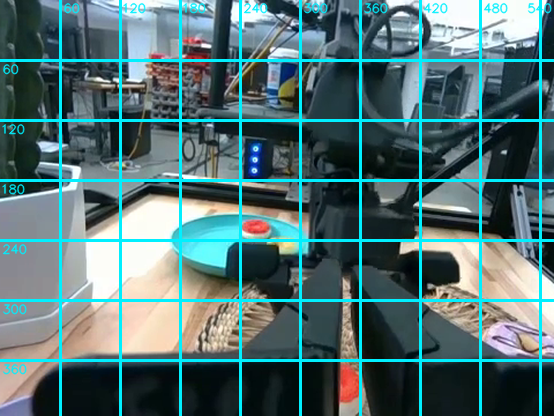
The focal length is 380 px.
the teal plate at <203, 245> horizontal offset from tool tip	147 millimetres left
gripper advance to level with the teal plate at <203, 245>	313 millimetres
